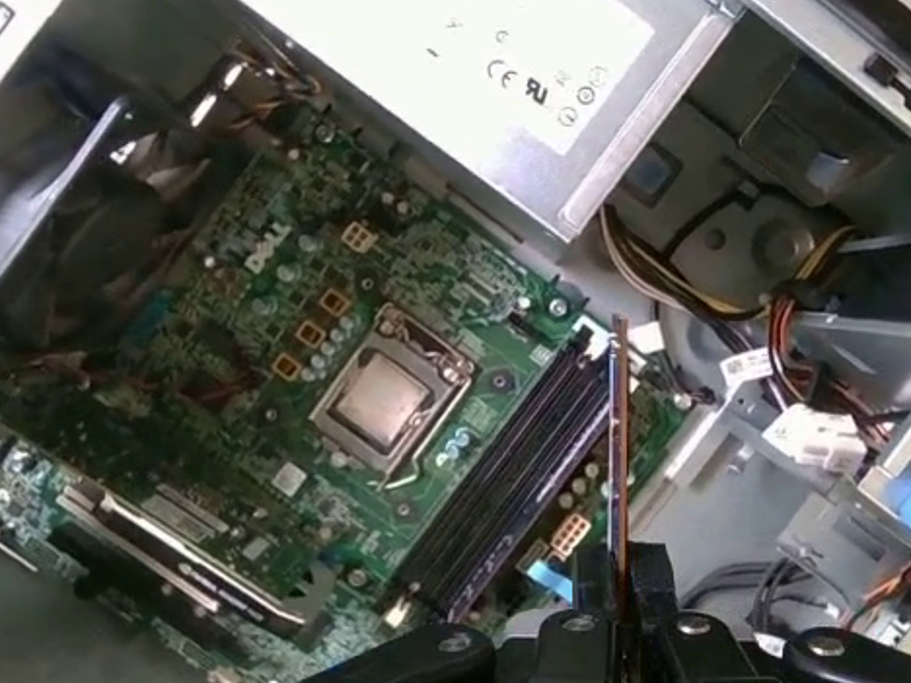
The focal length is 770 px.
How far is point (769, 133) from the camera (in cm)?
21.5
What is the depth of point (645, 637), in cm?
12.4
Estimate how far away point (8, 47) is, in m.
0.19
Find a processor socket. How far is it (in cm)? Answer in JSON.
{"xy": [398, 386], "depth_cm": 35.0}
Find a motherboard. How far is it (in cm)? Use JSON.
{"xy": [329, 446], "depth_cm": 35.3}
